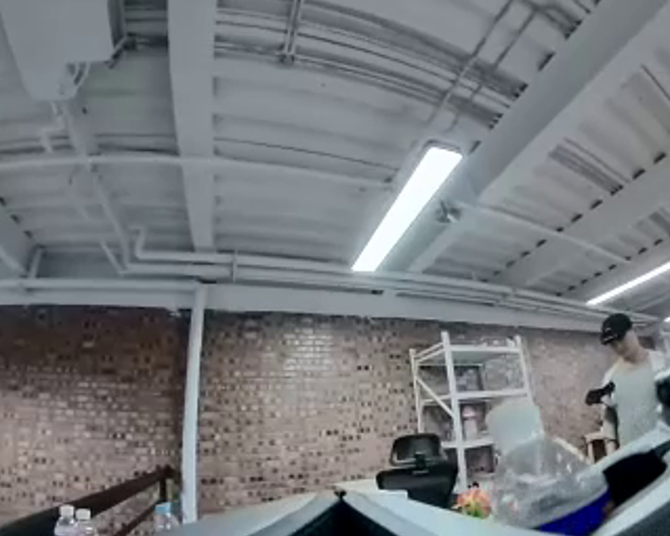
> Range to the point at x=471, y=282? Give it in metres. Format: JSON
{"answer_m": 3.231}
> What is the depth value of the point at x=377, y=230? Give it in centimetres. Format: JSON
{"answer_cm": 198.2}
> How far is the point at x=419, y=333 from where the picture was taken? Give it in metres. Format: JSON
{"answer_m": 3.381}
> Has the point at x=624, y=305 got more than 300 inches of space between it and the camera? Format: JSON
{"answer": false}
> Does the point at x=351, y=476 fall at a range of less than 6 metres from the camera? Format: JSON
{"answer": true}
